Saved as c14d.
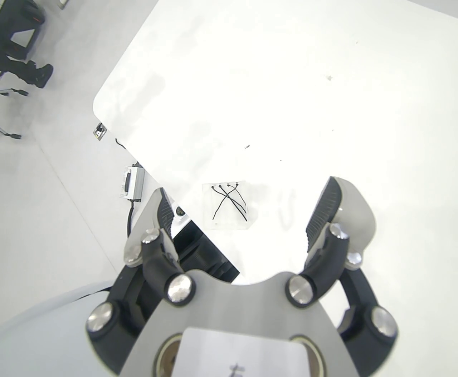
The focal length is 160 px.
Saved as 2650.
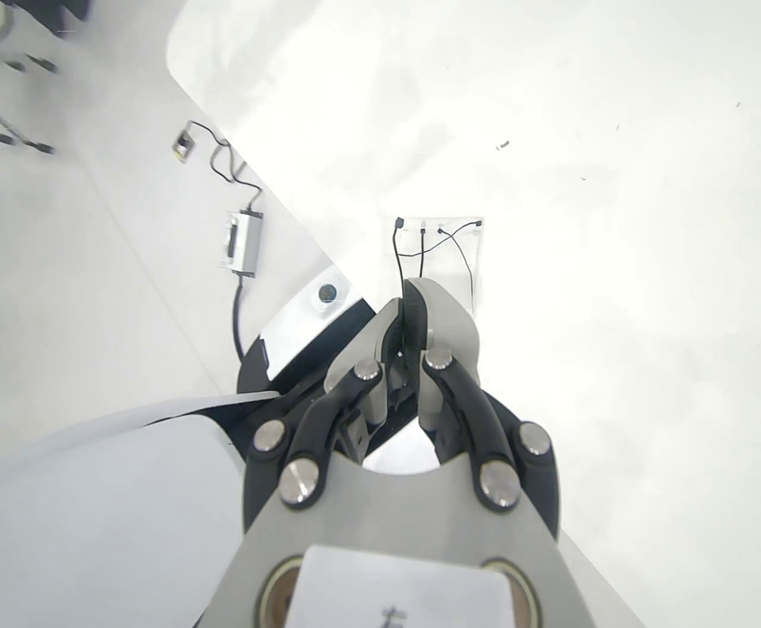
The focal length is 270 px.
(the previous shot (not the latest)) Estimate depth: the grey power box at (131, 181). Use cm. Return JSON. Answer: {"answer_cm": 118.7}
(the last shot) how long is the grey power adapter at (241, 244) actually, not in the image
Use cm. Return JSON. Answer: {"answer_cm": 26.8}
